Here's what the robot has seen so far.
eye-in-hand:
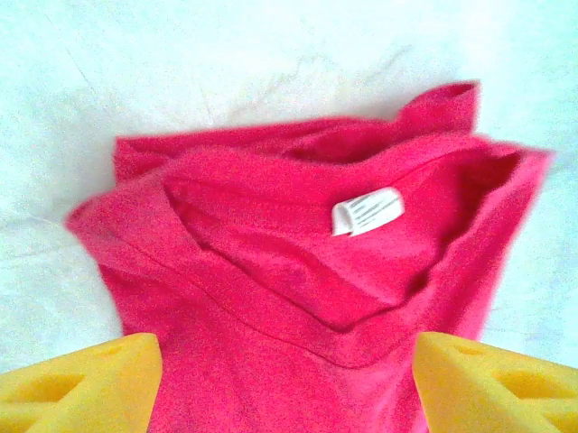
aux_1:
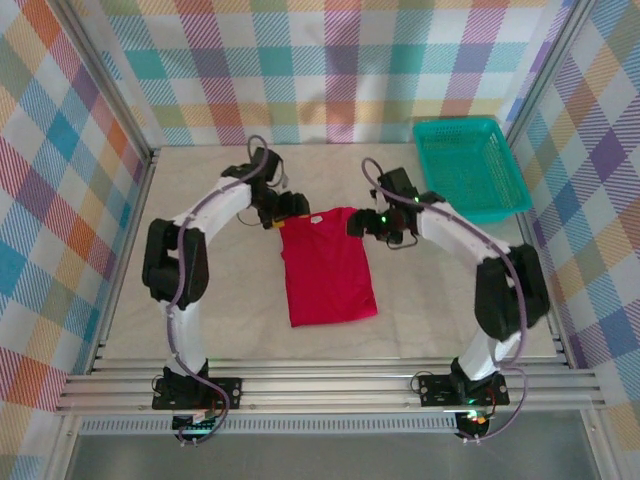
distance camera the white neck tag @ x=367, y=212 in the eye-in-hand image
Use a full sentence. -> The white neck tag @ x=367, y=212 in the eye-in-hand image is at a depth of 147 mm.
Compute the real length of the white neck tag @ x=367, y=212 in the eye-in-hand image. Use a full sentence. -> The actual length of the white neck tag @ x=367, y=212 in the eye-in-hand image is close to 33 mm.
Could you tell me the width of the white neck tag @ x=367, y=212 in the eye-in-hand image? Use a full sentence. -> The span of the white neck tag @ x=367, y=212 in the eye-in-hand image from edge to edge is 15 mm.
